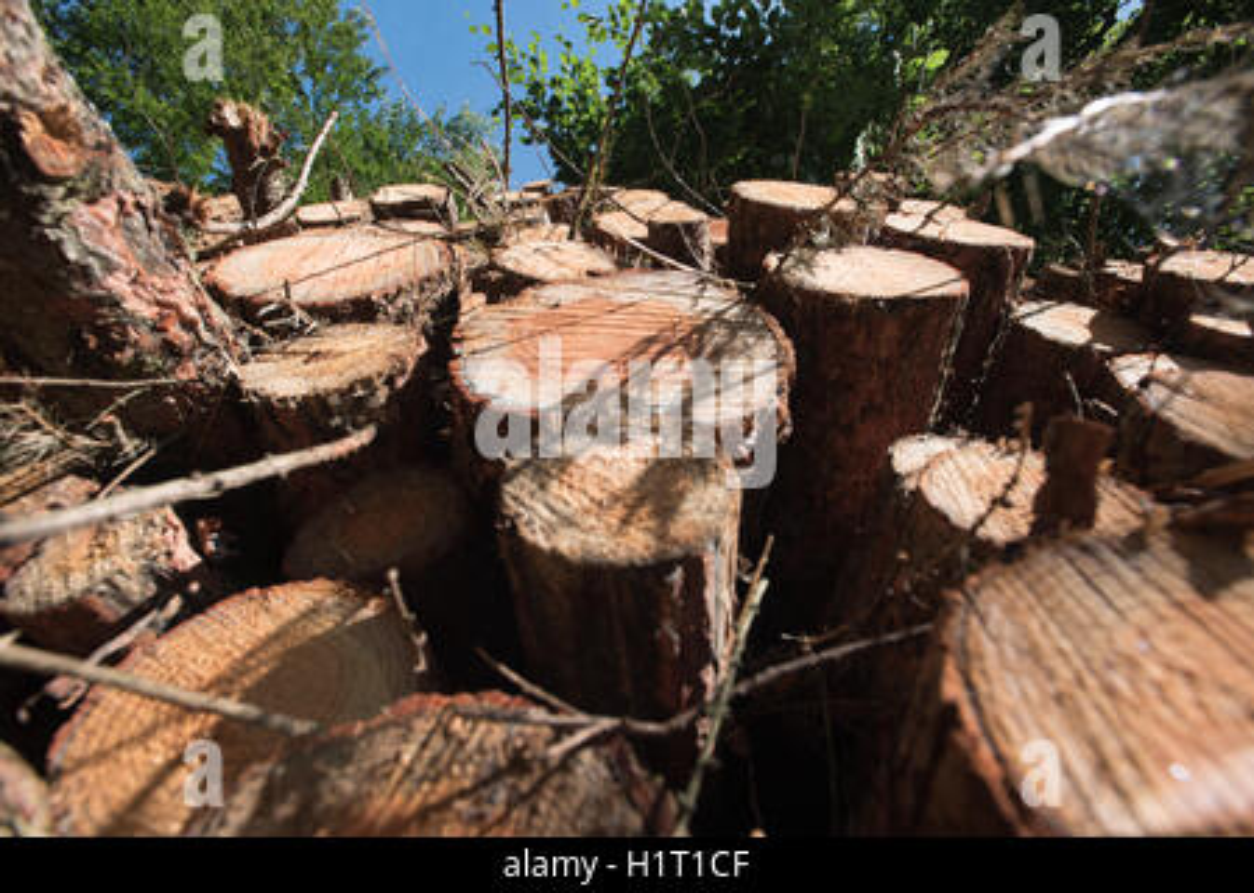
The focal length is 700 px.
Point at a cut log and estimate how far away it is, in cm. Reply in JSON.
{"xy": [448, 782], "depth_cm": 36.0}
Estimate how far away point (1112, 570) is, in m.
0.362
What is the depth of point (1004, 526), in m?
0.483
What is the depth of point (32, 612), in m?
0.526
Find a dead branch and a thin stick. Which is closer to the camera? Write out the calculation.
Dead branch: at (286, 205), depth ≈ 98.4 cm
Thin stick: at (699, 710), depth ≈ 38.6 cm
Compare the depths: 38.6 < 98.4
Closer: thin stick
